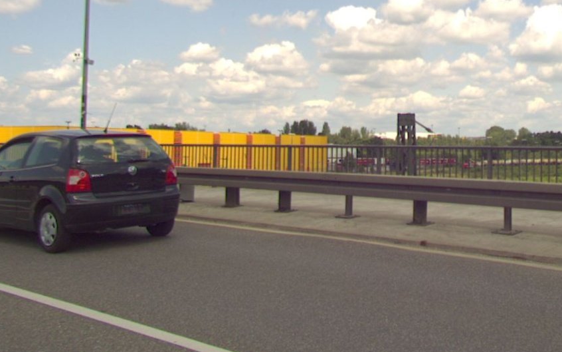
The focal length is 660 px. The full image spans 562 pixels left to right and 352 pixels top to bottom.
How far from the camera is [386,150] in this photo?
12737mm

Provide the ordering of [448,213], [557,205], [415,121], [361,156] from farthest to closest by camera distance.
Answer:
[415,121]
[361,156]
[448,213]
[557,205]

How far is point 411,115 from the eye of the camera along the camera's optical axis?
16.5 m

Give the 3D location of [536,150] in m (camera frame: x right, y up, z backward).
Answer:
(4.18, 0.38, -10.38)

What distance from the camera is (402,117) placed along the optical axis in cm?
1649

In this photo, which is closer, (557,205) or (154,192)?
(557,205)

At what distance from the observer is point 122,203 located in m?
7.69

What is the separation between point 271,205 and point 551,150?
4.89m

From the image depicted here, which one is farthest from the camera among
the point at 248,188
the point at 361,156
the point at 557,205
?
the point at 361,156

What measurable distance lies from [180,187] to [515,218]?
4.60 m

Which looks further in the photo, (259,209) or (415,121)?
(415,121)

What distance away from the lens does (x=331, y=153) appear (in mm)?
13648

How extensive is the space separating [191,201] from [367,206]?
4.04m

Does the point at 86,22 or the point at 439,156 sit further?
the point at 86,22

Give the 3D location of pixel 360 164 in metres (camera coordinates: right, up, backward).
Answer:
(1.59, 0.22, -13.09)

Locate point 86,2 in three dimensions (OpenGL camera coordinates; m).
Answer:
(-5.71, 5.06, -20.78)

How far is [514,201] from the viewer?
24.4 ft

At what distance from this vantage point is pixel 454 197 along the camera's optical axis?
810 cm

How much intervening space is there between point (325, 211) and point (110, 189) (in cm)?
426

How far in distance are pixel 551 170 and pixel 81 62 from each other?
15088 mm

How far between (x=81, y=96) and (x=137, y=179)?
1403 centimetres

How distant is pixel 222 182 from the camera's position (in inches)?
336

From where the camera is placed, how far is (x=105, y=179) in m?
7.62
